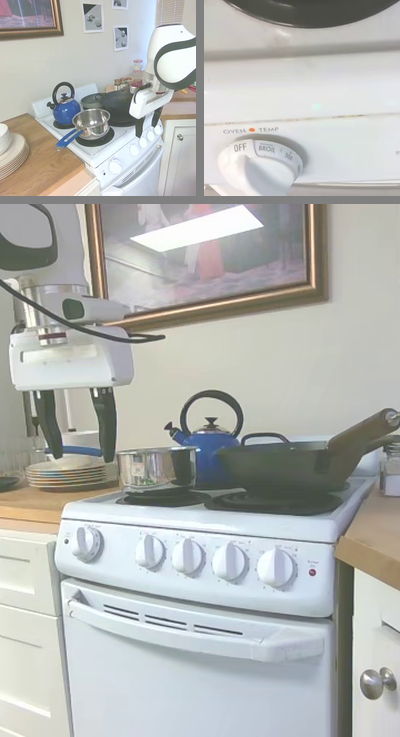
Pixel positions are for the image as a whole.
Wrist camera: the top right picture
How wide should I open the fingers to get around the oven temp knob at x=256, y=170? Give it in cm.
5.6 cm
